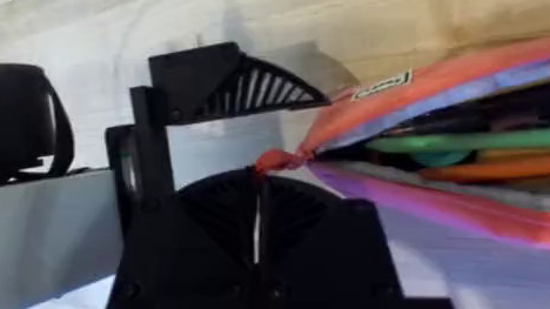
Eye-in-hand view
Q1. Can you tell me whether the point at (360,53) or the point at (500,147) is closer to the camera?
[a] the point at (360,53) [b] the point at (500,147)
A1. [b] the point at (500,147)

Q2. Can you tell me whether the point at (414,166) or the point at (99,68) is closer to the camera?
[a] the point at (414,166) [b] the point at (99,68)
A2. [a] the point at (414,166)

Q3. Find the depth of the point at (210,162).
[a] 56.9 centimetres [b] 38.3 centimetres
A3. [b] 38.3 centimetres

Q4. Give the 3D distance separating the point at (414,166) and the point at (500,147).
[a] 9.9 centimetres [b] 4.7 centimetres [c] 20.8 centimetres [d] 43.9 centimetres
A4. [b] 4.7 centimetres

